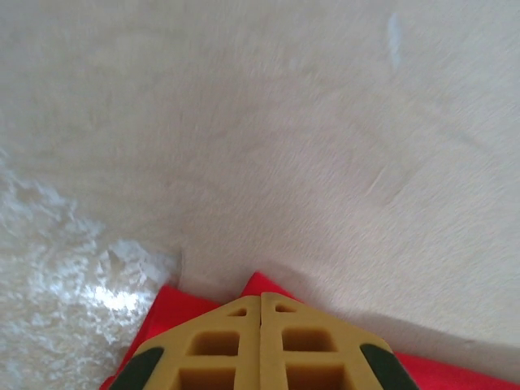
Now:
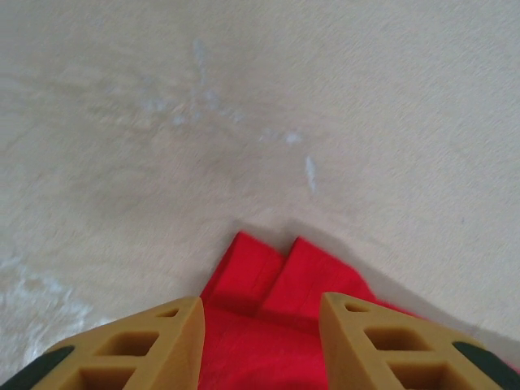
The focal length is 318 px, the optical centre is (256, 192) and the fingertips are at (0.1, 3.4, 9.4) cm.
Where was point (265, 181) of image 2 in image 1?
[331, 54]
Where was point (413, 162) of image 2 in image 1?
out of view
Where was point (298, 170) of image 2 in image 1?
[378, 35]
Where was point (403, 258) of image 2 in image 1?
[505, 166]
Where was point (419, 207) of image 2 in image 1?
out of view
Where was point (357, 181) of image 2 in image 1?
[458, 54]
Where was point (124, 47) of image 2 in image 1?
out of view
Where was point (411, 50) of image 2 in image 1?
out of view
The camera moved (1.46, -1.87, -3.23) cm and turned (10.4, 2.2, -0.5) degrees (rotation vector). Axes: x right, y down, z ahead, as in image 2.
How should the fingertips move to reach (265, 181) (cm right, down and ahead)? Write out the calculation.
Same point in image 1: (331, 54)
Lens distortion: small
With the camera's turn undone = (331, 54) rotated by (-10.4, -2.2, 0.5) degrees = (315, 120)
Shift in y = 120 − 181 = -61 px
Pixels from centre = 120 − 192 = -72 px
Depth = (focal length × move down − pixels from centre × move ahead) ÷ shift = (318 × (-1.87) − (-72) × (-3.23)) ÷ (-61) = (-594.66 − 232.56) ÷ (-61) = -827.22 ÷ (-61) = 13.6 cm
Right of the camera = (x − centre x) × depth ÷ focal length = (265 − 256) × 13.6 ÷ 318 = 0.4 cm
Down from the camera = (y − centre y) × depth ÷ focal length = (181 − 192) × 13.6 ÷ 318 = -0.5 cm
From the fingertips = (right, down, depth) − fingertips = (0.4, -0.5, 13.6) − (0.1, 3.4, 9.4) = (0.3, -3.9, 4.2) cm
If I closed now, would that point be between the fingertips? no
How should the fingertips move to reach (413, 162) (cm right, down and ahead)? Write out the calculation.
Same point in image 1: out of view, so can't triangulate
Depth by eye ≈ 14.0 cm
Right of the camera = (x − centre x) × depth ÷ focal length = (413 − 256) × 14.0 ÷ 318 = 6.9 cm
Down from the camera = (y − centre y) × depth ÷ focal length = (162 − 192) × 14.0 ÷ 318 = -1.3 cm
From the fingertips = (right, down, depth) − fingertips = (6.9, -1.3, 14.0) − (0.1, 3.4, 9.4) = (6.8, -4.7, 4.6) cm
If I closed now, would that point be between the fingertips? no
